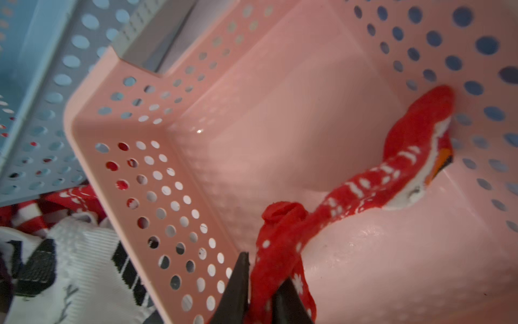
> Estimate the left/right move needed to align the gripper with the pink basket at (270, 114). A rough figure will do.
right: 1 centimetre
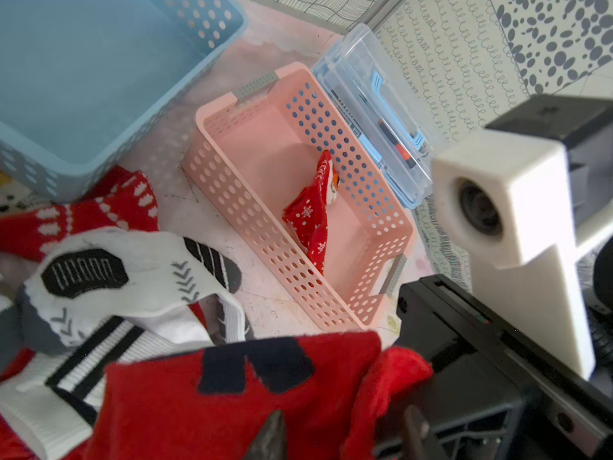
> Estimate the left/right move needed to align the gripper with the blue basket at (42, 57). A rough figure will do.
left: 29 centimetres
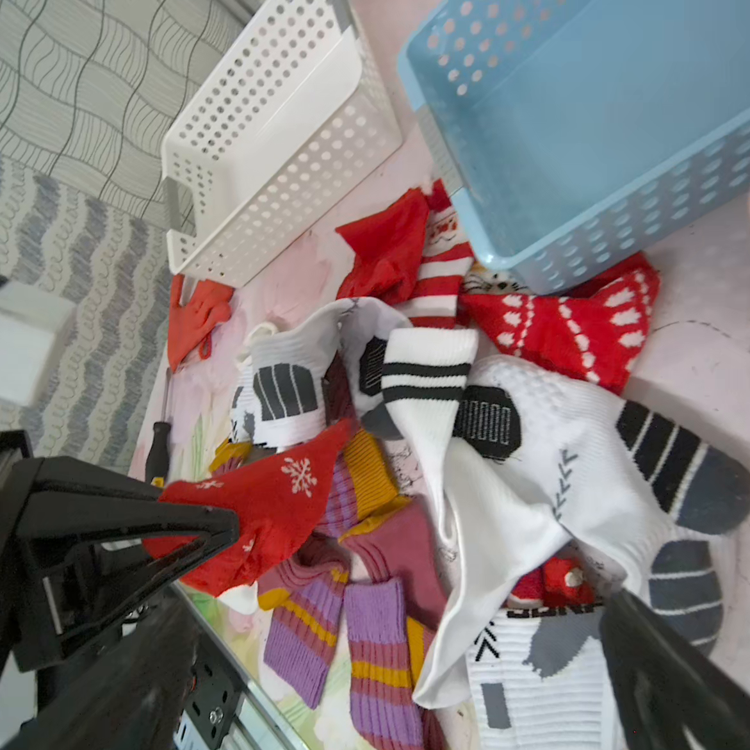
> Estimate the left/right move needed to align the gripper with the smooth plastic basket at (604, 116). A rough figure will do.
right: 15 centimetres
